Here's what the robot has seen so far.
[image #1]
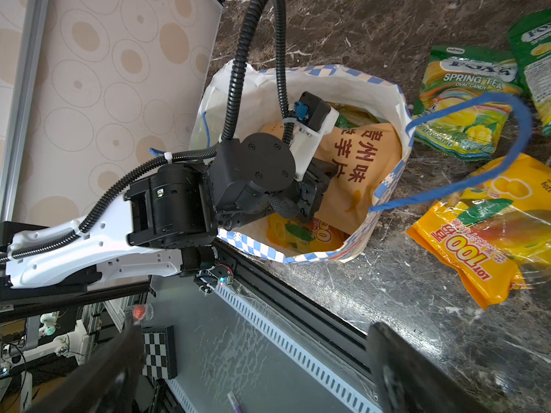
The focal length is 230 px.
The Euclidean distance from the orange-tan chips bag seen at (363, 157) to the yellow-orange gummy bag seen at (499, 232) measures 0.186 m.
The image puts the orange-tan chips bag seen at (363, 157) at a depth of 0.354 m.
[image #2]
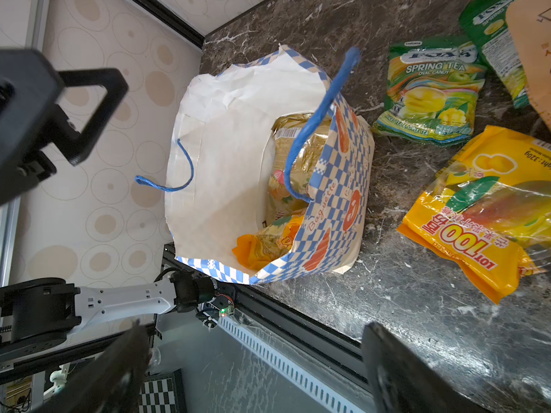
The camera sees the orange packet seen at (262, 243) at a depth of 0.351 m.
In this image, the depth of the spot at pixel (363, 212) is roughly 0.349 m.
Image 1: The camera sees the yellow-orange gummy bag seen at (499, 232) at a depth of 0.319 m.
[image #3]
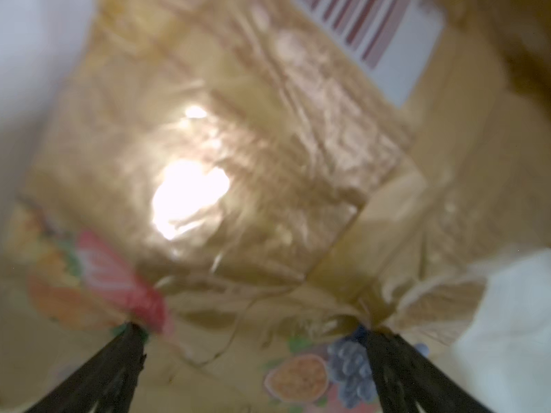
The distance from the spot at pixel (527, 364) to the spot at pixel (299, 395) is 0.096 m.
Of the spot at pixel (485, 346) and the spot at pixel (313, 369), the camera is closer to the spot at pixel (313, 369).
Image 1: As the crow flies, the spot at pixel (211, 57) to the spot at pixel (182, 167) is 0.692 m.
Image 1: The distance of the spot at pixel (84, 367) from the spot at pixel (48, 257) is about 0.271 m.
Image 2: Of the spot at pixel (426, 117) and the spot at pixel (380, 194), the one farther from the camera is the spot at pixel (380, 194).
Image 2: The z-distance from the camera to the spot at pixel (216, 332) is 0.631 m.
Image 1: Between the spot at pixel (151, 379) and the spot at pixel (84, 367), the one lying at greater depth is the spot at pixel (151, 379).
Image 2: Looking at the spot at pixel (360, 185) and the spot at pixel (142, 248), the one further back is the spot at pixel (142, 248).
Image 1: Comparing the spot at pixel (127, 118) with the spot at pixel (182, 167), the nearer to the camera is the spot at pixel (182, 167).
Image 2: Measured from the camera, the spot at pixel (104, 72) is 0.155 m away.
